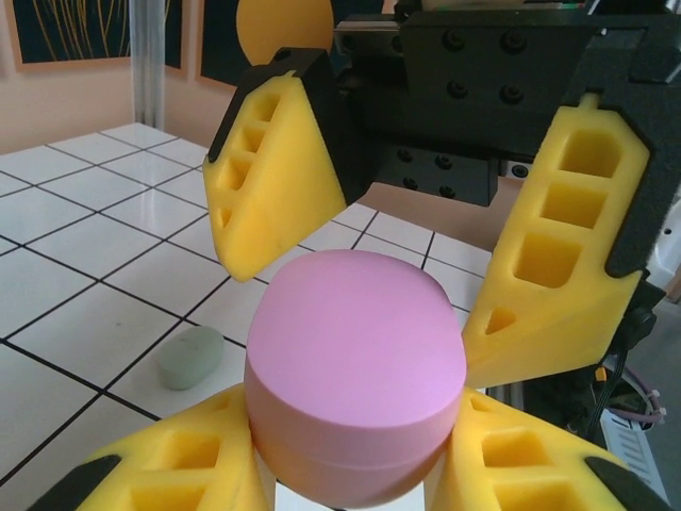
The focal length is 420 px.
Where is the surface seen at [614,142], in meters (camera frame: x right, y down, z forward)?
(0.056, -0.023, 0.085)

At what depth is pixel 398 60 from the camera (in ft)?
0.48

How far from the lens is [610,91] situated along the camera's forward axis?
0.09 metres

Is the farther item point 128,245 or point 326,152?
point 128,245

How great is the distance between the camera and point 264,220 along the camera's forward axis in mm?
133

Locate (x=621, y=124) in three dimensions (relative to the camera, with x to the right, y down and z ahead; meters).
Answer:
(0.058, -0.027, 0.085)

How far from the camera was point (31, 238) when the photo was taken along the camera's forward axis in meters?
0.45

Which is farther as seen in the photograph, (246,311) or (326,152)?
(246,311)

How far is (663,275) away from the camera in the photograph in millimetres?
355

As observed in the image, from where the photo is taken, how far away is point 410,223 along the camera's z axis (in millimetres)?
778

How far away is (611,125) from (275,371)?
82mm

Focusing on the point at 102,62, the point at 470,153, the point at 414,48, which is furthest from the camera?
the point at 102,62

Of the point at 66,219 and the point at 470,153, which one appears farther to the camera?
the point at 66,219

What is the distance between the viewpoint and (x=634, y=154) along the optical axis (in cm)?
8.2

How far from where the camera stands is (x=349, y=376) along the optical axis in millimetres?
65

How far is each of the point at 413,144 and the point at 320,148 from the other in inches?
1.40

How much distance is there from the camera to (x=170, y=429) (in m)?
0.07

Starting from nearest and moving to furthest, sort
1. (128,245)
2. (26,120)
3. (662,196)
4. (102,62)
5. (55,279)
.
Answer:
(662,196) → (55,279) → (128,245) → (26,120) → (102,62)

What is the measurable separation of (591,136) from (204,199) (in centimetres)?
58.5

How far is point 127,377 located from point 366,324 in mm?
330

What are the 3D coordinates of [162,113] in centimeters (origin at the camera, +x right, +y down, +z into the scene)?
(-35.2, -28.9, 83.6)

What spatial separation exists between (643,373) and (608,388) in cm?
18.1

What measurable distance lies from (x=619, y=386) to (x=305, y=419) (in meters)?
0.52
